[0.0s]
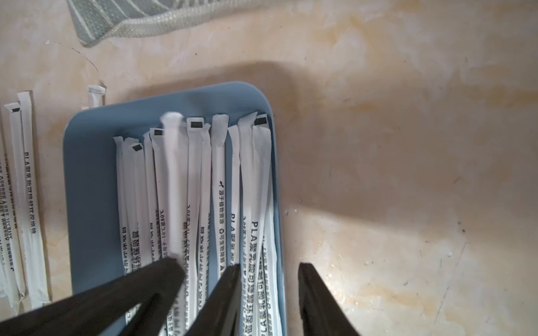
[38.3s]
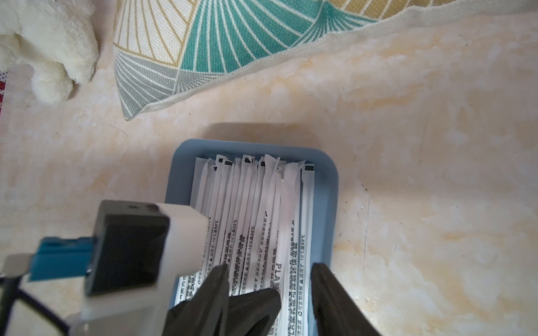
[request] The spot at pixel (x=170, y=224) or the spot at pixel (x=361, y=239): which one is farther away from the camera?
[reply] spot at pixel (x=361, y=239)
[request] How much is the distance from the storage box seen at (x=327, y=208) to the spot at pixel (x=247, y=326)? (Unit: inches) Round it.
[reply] 5
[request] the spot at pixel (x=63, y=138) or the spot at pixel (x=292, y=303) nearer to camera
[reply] spot at pixel (x=292, y=303)
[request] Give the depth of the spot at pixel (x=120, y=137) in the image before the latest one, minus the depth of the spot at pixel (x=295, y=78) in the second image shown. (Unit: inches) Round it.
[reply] -2
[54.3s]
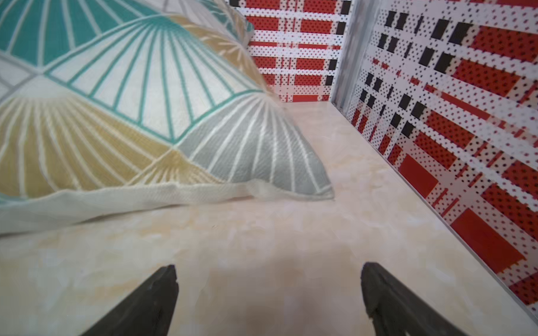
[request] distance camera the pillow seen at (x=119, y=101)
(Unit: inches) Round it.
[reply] 5
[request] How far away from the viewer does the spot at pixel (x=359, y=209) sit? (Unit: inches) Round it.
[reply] 10
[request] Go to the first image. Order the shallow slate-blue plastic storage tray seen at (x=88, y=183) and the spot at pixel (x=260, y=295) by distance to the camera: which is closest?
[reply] spot at pixel (x=260, y=295)
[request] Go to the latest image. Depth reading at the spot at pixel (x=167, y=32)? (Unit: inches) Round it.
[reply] 5
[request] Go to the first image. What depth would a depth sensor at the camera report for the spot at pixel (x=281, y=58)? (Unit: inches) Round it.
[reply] 7
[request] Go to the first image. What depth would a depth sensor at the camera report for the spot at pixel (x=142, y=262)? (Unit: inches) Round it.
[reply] 8
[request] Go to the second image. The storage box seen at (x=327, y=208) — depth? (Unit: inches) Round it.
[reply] 8
